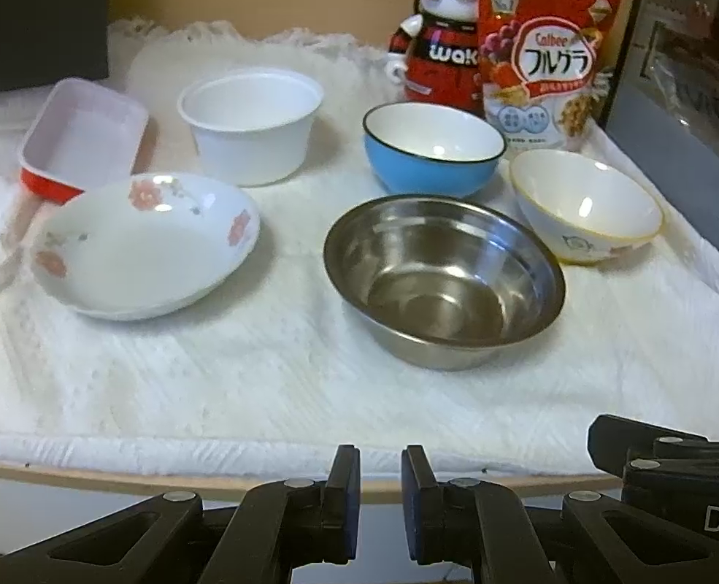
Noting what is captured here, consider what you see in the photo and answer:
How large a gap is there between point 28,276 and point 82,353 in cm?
10.9

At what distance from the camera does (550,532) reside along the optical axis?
8.7 centimetres

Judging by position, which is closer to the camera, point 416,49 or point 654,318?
point 654,318

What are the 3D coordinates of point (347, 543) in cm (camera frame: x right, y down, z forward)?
(-0.3, 4.7, 9.5)

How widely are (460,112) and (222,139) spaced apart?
251 mm

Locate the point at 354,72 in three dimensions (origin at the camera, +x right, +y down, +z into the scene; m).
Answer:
(-0.008, -0.287, 0.672)

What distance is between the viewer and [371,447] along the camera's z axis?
12.43 inches

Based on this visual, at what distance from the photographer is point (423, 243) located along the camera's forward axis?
1.440 feet

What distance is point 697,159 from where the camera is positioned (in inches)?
18.99

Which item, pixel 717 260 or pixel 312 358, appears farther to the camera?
pixel 717 260

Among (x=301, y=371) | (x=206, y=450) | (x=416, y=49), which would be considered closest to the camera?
(x=206, y=450)

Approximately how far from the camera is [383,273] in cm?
42.8

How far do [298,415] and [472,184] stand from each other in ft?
0.908

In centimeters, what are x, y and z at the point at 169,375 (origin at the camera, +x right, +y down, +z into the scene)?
(-12.5, 5.4, 34.1)

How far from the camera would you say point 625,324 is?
0.420m

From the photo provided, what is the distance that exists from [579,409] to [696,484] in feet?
0.871

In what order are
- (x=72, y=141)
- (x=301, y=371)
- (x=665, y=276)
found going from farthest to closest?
(x=72, y=141) > (x=665, y=276) > (x=301, y=371)

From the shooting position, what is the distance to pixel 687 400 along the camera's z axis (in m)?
0.360

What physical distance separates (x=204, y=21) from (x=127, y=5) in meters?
0.112

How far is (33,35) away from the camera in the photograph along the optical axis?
0.505 m

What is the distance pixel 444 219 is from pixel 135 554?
15.62 inches

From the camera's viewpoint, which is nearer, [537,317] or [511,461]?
[511,461]

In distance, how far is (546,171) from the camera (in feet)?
1.673
